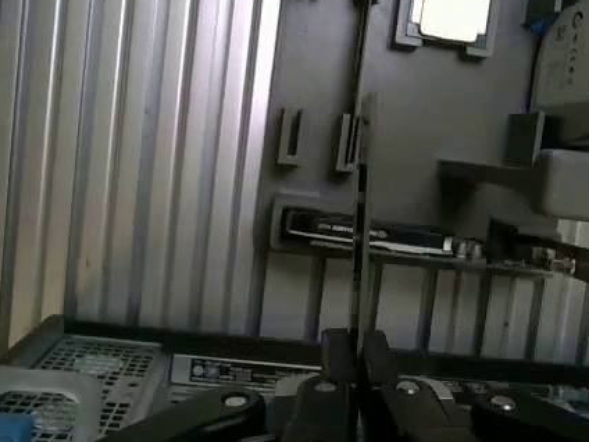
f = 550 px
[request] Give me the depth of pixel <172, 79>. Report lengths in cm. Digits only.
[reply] 34.5
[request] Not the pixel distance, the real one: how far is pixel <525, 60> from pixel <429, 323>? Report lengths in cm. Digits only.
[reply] 18.9
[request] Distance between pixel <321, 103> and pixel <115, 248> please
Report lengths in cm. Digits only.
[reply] 16.2
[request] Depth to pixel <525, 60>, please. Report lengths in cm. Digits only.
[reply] 35.2
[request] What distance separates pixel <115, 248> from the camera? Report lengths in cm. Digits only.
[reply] 35.6
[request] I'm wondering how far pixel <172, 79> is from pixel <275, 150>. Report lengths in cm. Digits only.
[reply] 7.9
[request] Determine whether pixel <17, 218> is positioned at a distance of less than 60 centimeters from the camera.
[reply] Yes.
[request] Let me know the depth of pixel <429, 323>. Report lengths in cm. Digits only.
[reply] 38.3
